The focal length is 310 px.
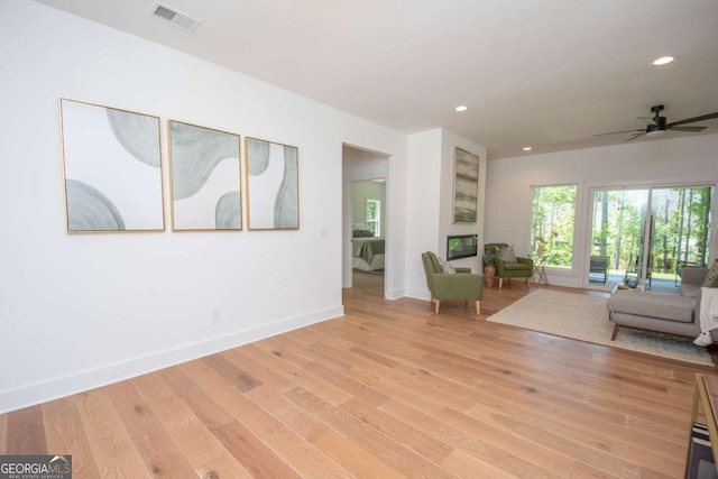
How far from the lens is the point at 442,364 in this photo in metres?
2.85

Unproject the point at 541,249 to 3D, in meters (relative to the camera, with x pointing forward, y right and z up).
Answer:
(6.76, 3.98, -0.22)

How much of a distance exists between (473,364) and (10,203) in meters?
3.74

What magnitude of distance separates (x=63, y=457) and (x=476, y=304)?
14.3 feet

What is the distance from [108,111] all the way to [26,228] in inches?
39.5

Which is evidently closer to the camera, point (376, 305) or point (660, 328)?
point (660, 328)

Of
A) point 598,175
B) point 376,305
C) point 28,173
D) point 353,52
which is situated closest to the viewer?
point 28,173

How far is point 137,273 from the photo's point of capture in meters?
2.57

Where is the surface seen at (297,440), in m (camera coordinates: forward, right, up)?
(1.85, -0.37, -1.20)

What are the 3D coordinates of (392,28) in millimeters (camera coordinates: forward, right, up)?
(2359, 252, 1608)

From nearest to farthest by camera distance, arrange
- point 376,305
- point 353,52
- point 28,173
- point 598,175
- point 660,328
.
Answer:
point 28,173 → point 353,52 → point 660,328 → point 376,305 → point 598,175

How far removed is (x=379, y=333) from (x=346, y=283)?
2.62m

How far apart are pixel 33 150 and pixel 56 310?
112cm

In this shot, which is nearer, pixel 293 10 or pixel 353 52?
pixel 293 10

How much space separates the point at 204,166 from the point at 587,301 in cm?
602

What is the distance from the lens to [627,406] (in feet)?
7.22

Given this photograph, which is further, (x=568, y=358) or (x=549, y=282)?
(x=549, y=282)

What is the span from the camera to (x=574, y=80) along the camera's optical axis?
317cm

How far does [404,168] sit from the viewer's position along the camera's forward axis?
5.32m

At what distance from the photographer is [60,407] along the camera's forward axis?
2131mm

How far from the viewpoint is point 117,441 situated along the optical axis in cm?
182

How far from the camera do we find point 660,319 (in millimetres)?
3211

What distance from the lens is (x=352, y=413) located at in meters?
2.10
